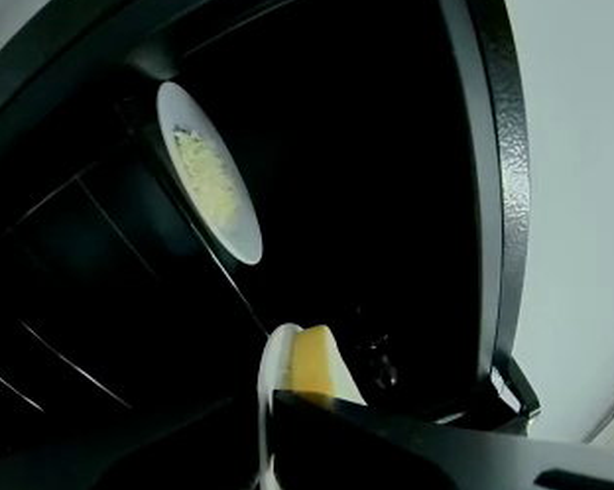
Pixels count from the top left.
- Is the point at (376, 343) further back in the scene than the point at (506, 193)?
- yes
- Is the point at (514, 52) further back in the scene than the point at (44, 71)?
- yes
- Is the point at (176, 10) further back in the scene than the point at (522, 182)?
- no
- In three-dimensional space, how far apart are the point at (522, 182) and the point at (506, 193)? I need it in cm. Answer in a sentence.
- The estimated distance from the point at (506, 193) to the point at (522, 182) is 1.0 centimeters.
